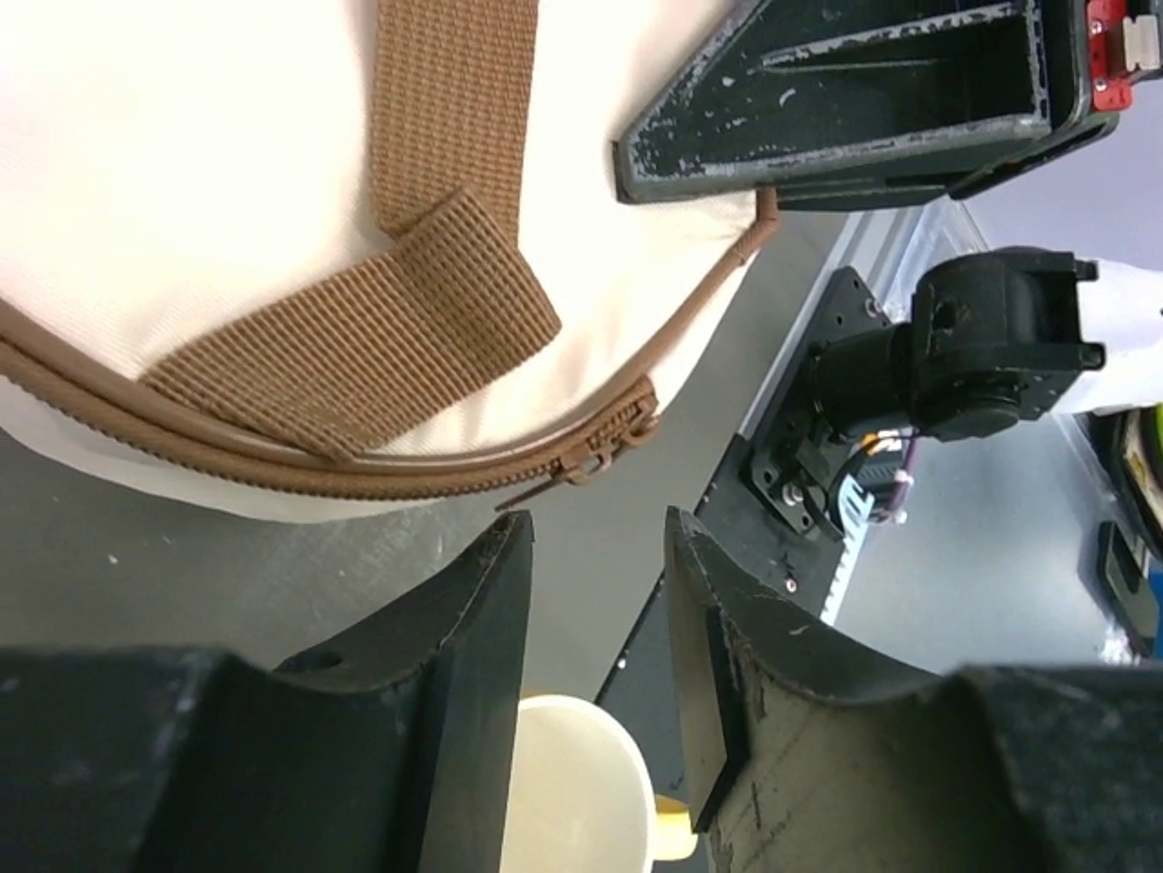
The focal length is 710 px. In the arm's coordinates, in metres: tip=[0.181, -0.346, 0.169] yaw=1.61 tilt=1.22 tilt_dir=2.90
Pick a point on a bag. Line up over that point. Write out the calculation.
Bag: at (329, 271)
Spot straight below the gripper: (353, 569)
Error right in the image ≈ -0.066 m
Error up in the image ≈ 0.026 m
Image right, in the arm's axes = (cos(yaw), sin(yaw)) = (cos(1.61), sin(1.61)) = (-0.039, 0.999)
Image up, in the arm's axes = (-sin(yaw), cos(yaw)) = (-0.999, -0.039)
Move = error right · image right + error up · image up = -0.066 · (-0.039, 0.999) + 0.026 · (-0.999, -0.039) = (-0.023, -0.067) m
Goal = tip + move = (0.181, -0.346) + (-0.023, -0.067) = (0.158, -0.413) m
Length of the move = √((-0.023)² + (-0.067)²) = 0.071 m
Lined up before the move (within 0.02 m)? 0.071 ≥ 0.02, so no
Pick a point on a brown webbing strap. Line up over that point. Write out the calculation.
Brown webbing strap: at (337, 368)
Spot straight below the gripper: (353, 569)
Error right in the image ≈ -0.064 m
Error up in the image ≈ 0.013 m
Image right, in the arm's axes = (cos(yaw), sin(yaw)) = (cos(1.61), sin(1.61)) = (-0.039, 0.999)
Image up, in the arm's axes = (-sin(yaw), cos(yaw)) = (-0.999, -0.039)
Move = error right · image right + error up · image up = -0.064 · (-0.039, 0.999) + 0.013 · (-0.999, -0.039) = (-0.010, -0.064) m
Goal = tip + move = (0.181, -0.346) + (-0.010, -0.064) = (0.171, -0.410) m
Length of the move = √((-0.010)² + (-0.064)²) = 0.065 m
Lined up before the move (within 0.02 m)? 0.065 ≥ 0.02, so no
